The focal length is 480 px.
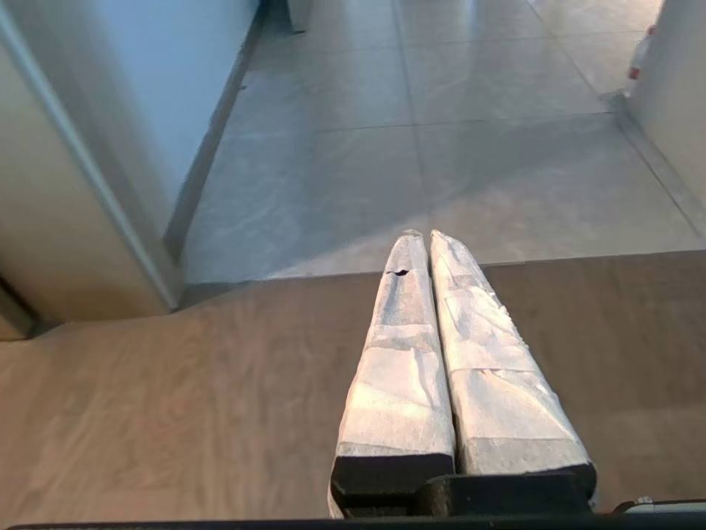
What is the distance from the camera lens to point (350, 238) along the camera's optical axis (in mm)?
1123

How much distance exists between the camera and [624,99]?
4.811 feet

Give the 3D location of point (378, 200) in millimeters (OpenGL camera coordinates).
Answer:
(66, 162, -1211)

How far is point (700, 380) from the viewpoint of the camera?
789 mm

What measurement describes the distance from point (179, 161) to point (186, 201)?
0.326 ft

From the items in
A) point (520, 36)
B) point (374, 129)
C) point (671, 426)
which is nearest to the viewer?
point (671, 426)

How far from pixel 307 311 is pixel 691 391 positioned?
72.1cm

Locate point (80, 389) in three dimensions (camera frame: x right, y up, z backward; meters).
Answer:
(-0.501, -0.230, -0.900)

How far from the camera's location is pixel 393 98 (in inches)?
62.59

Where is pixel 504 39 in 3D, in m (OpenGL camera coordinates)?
(0.604, 0.895, -1.853)

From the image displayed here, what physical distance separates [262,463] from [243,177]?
0.807 metres

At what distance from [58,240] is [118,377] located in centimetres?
27.0

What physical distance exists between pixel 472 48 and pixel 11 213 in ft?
5.285

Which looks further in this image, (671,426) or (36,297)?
(36,297)

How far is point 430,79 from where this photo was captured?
166.3 centimetres

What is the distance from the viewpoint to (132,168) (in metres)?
0.971

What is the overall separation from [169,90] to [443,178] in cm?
70.9

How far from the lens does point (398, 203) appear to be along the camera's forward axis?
1199 mm

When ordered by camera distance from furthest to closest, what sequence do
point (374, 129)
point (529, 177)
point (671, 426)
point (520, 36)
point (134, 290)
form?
point (520, 36) > point (374, 129) > point (529, 177) > point (134, 290) > point (671, 426)

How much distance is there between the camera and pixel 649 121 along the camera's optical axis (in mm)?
1297

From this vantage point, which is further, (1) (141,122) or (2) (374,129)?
(2) (374,129)

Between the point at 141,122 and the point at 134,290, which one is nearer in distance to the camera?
the point at 134,290

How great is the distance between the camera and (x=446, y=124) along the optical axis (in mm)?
1444
